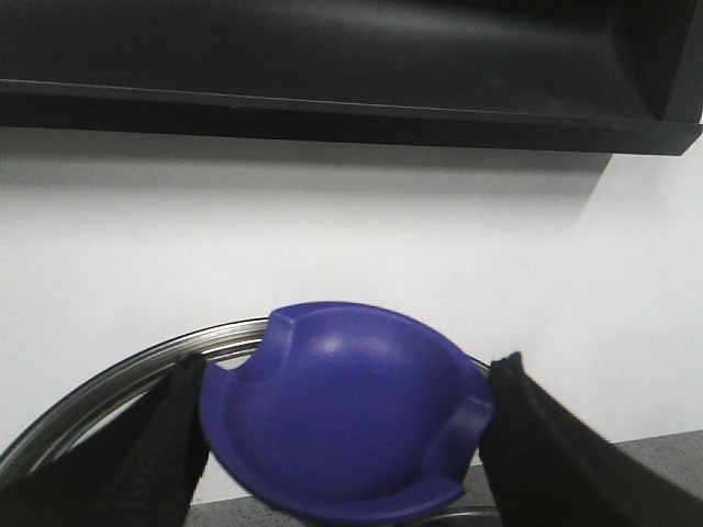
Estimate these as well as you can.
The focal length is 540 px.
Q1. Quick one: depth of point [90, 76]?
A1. 27.1 centimetres

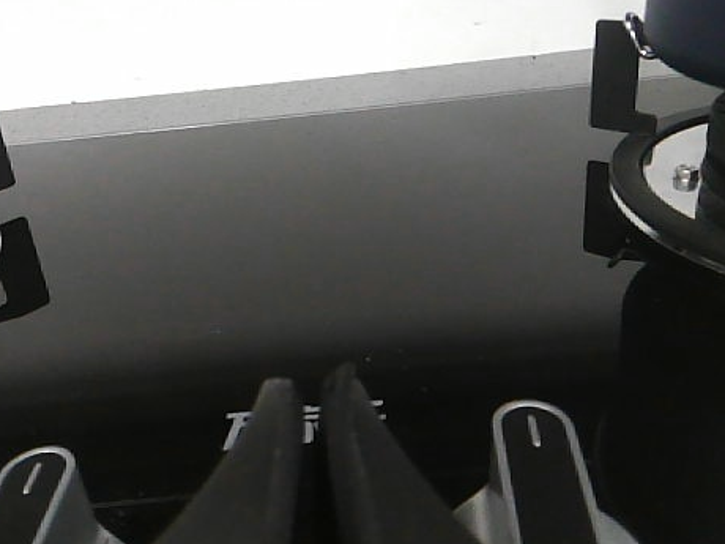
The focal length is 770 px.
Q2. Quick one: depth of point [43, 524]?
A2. 14.4 centimetres

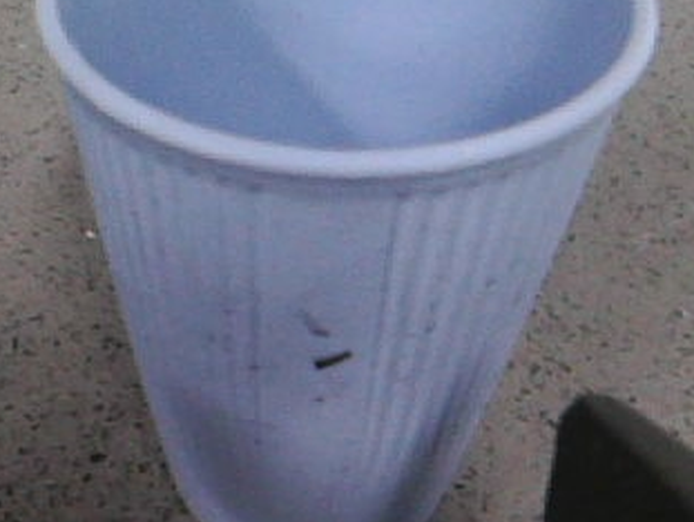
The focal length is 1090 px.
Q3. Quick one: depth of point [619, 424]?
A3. 10.6 centimetres

